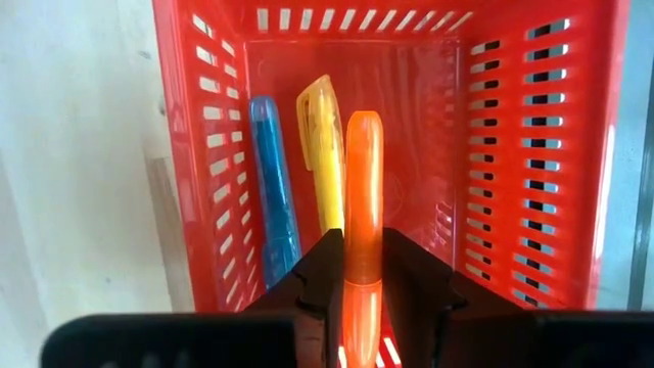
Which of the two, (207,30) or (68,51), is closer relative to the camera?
(207,30)

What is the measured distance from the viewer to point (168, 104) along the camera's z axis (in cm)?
6.9

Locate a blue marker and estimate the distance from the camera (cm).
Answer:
[273,189], 12.1 cm

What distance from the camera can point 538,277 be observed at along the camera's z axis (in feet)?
0.393

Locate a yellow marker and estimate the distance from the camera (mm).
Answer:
[322, 153], 117 mm

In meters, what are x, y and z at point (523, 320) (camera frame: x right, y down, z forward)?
(0.022, 0.016, 0.038)

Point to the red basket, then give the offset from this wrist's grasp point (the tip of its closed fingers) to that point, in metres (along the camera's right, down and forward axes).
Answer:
[511, 184], offset (0.058, -0.018, 0.017)

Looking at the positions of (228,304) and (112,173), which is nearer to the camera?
(228,304)

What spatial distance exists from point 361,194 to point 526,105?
2.80 inches

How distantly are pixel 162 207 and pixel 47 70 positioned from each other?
0.060 meters

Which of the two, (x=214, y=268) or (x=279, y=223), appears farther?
(x=279, y=223)

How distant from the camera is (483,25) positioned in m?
0.121

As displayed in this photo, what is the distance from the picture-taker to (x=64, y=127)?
117 millimetres

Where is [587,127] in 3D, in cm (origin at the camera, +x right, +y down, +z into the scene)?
(7.8, -1.7, 10.0)

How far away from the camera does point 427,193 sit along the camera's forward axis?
0.475ft

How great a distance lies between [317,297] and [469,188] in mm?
104

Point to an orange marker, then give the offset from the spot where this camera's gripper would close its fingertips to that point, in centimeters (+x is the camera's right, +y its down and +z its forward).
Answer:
(364, 194), offset (-0.1, -1.6, -1.5)

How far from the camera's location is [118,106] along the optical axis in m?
0.119

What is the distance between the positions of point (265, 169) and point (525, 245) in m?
0.101

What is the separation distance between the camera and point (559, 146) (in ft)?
0.354

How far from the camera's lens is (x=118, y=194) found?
0.124 meters
